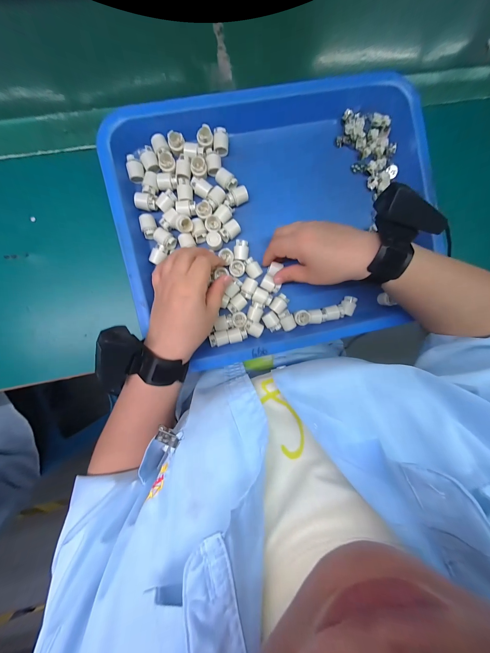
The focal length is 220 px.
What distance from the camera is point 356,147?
33.3 cm

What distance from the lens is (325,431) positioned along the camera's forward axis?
0.573ft

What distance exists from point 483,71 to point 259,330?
1.717 feet

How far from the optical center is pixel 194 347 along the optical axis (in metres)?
0.260

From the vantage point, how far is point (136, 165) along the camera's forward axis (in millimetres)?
301

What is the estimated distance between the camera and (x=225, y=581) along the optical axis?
11.4cm

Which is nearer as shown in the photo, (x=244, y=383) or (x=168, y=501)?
(x=168, y=501)

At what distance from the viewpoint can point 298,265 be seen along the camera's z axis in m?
0.276

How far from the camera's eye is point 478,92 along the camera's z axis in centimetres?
35.4

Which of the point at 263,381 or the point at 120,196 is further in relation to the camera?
the point at 120,196

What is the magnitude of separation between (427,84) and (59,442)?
3.755 ft

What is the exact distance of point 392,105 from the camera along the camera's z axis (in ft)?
1.054

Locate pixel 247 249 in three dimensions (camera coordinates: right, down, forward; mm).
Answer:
(3, -107, 313)

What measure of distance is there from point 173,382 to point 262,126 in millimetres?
412

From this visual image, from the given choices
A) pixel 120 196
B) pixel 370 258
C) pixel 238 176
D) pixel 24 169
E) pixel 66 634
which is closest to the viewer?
pixel 66 634

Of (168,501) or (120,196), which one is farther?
(120,196)

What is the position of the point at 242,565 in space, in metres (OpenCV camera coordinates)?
(-0.001, 0.132, 0.124)

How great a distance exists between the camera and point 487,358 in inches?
8.68

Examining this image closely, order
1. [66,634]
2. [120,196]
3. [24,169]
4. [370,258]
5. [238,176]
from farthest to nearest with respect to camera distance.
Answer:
[24,169], [238,176], [120,196], [370,258], [66,634]

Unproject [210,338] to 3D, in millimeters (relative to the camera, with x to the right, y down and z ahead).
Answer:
(-49, 18, 316)

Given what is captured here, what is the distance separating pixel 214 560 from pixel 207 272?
0.753 ft

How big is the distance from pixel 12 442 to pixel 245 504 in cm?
59.5

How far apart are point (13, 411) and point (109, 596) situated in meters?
0.507
